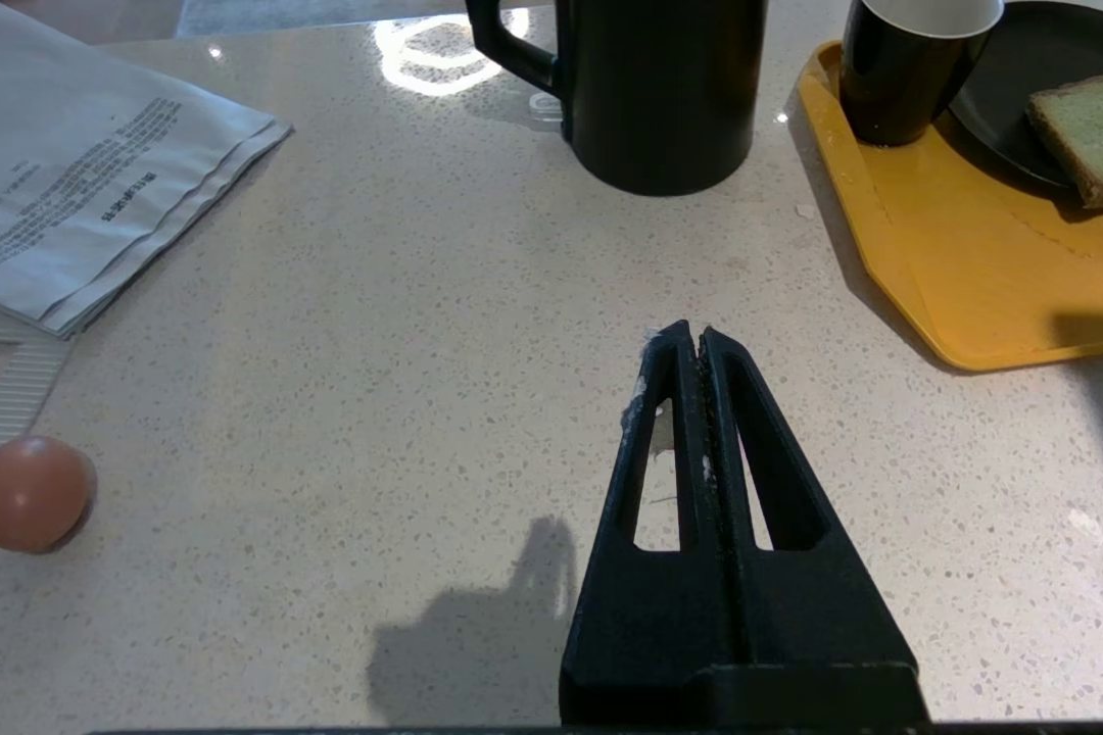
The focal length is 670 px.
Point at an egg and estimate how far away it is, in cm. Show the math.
Pixel: (31, 493)
Endpoints: (38, 436), (38, 553)
Span in the image = 553 - 436 = 117 px
Real span ≈ 5.8 cm
Depth = focal length · real span / span in the image = 670 · 5.8 / 117 = 33.2 cm
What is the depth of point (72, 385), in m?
0.388
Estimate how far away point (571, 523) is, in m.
0.349
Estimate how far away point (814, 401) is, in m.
0.385
